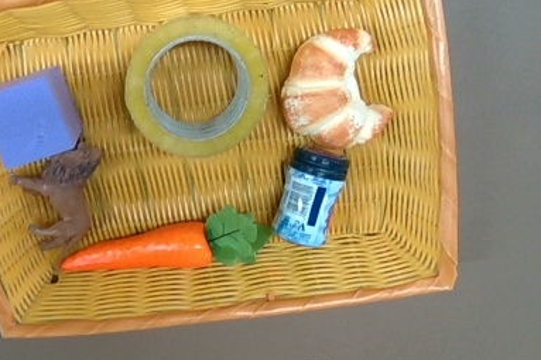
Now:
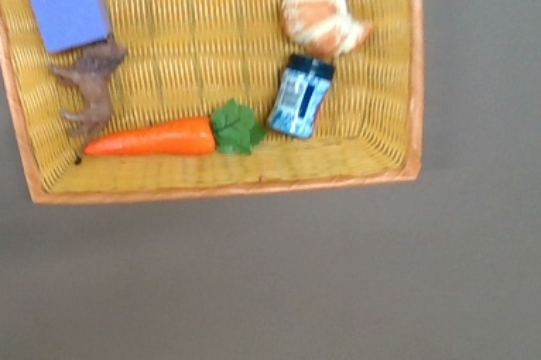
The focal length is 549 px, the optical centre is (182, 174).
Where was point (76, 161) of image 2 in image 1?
[53, 279]
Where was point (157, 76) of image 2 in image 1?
[140, 177]
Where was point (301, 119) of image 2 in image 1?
[312, 226]
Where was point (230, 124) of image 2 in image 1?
[229, 234]
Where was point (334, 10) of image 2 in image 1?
[344, 100]
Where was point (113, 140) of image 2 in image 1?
[94, 254]
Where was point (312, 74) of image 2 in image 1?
[323, 176]
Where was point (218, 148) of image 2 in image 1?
[215, 259]
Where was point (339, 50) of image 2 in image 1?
[353, 142]
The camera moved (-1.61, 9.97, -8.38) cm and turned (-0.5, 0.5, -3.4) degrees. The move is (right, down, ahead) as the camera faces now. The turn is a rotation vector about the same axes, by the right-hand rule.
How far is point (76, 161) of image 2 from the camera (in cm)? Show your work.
Match in image 1: (53, 279)
Lens distortion: small
Corrected for the turn = (53, 279) rotated by (0.5, -0.5, 3.4) degrees = (42, 266)
Shift in y = 266 − 161 = 105 px
Pixels from centre = 266 − 174 = 92 px
Depth = (focal length × move down − pixels from centre × move ahead) / shift = (549 × 9.97 − 92 × (-8.38)) / 105 = (5473.53 − (-770.96)) / 105 = 6244.49 / 105 = 59.5 cm
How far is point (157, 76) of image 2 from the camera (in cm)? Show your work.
Match in image 1: (140, 177)
Lens distortion: small
Corrected for the turn = (140, 177) rotated by (0.5, -0.5, 3.4) degrees = (135, 170)
Shift in y = 170 − 76 = 94 px
Pixels from centre = 170 − 174 = -4 px
Depth = (focal length × move down − pixels from centre × move ahead) / shift = (549 × 9.97 − (-4) × (-8.38)) / 94 = (5473.53 − 33.52) / 94 = 5440.01 / 94 = 57.9 cm
